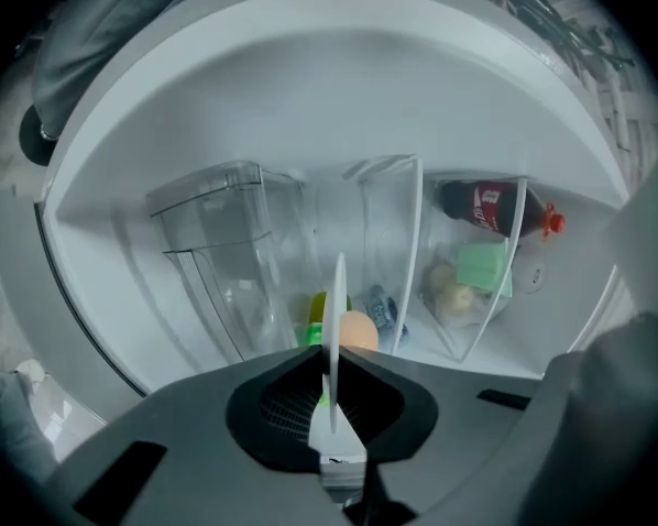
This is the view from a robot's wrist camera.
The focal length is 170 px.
**What's the additional depth of the surface at <409, 278> compared with the surface at <379, 150>? In metres, please. Round it. Answer in JSON.**
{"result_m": 0.06}

**the depth at the egg at <360, 331>? In metres, please. Round it. Answer in JSON.**
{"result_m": 0.13}

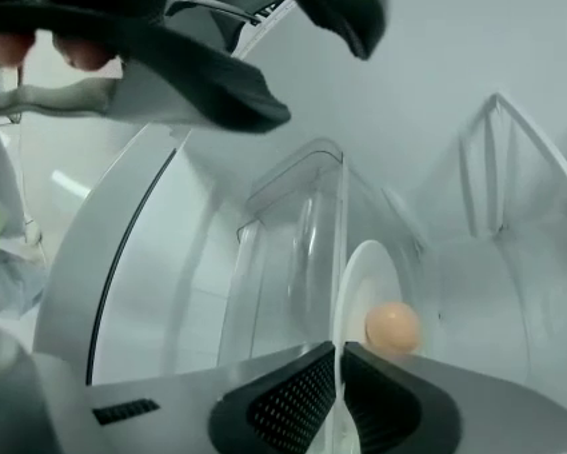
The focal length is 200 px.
**What's the additional depth of the surface at <294, 64> compared with the egg at <391, 327>? In metres, please. Round it. Answer in JSON.**
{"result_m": 0.03}

**the depth at the surface at <514, 298>? In metres, please. Round it. Answer in JSON.**
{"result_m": 0.17}

